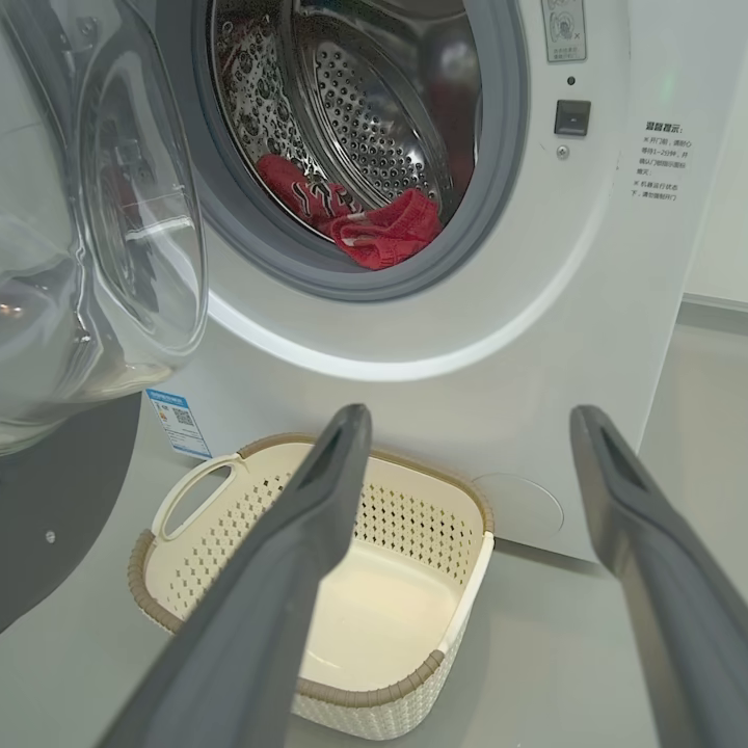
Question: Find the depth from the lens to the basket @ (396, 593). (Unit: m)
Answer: Roughly 0.535 metres.

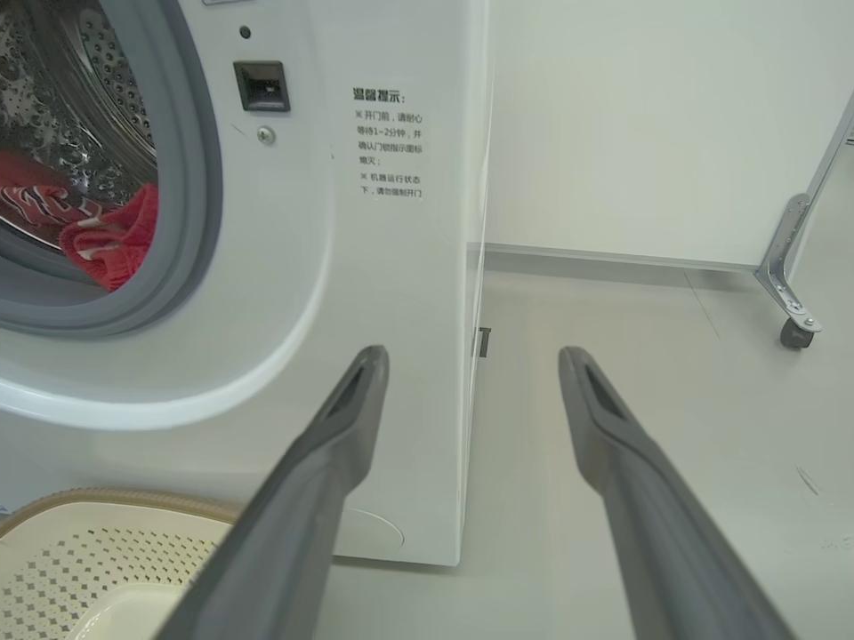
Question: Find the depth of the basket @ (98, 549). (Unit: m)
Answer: Roughly 0.392 metres.

